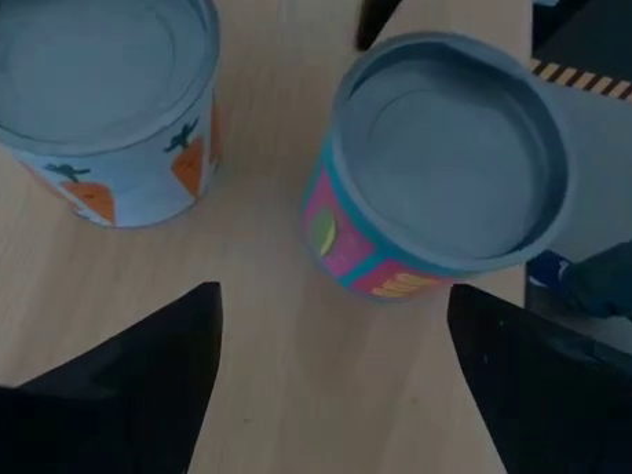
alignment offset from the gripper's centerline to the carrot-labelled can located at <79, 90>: Left 6.5 centimetres and up 5.0 centimetres
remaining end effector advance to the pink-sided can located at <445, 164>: 2.2 centimetres
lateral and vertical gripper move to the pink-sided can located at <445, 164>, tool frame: Right 2.8 centimetres and up 3.1 centimetres
